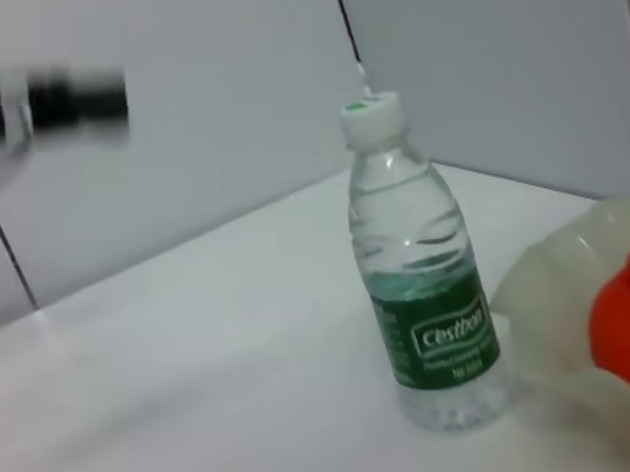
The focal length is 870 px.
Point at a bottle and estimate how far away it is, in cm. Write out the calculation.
Pixel: (414, 251)
Endpoints: (365, 97), (468, 428)
Size in the image = √((468 − 365)² + (428 − 97)²) = 347 px
Actual size ≈ 18.1 cm
Depth = focal length × actual size / size in the image = 870 × 18.1 / 347 = 45.4 cm
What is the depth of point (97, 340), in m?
0.74
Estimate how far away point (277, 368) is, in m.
0.60
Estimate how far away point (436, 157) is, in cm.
89.7
